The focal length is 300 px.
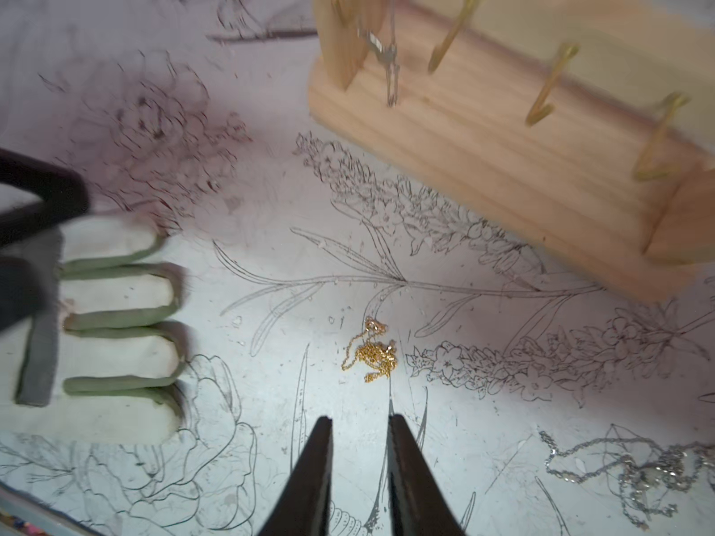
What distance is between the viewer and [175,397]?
0.679ft

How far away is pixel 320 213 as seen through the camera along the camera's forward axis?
203 mm

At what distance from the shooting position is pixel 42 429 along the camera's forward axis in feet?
0.688

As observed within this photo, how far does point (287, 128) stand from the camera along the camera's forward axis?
0.209 metres

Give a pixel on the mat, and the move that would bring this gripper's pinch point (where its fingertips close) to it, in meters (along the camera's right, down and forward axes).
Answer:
(472, 418), offset (0.069, 0.037, 0.090)

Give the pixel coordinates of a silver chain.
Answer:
[633, 468]

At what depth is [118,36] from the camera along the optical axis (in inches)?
8.97

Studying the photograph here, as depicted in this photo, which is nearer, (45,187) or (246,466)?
(45,187)

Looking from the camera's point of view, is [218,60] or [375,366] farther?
[218,60]

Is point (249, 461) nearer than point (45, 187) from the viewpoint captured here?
No

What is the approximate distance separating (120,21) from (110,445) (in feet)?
0.956

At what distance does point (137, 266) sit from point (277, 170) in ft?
0.376

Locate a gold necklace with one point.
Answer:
(371, 355)

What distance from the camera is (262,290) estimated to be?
205mm

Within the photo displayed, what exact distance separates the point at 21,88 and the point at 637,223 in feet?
1.451

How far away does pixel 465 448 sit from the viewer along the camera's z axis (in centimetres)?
18.5

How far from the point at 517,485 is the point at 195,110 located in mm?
313

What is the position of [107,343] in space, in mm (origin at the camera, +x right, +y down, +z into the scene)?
(-167, 47, 203)

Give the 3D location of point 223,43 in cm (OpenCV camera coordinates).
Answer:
(-9.8, -15.4, 21.8)

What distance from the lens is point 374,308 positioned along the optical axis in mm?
196
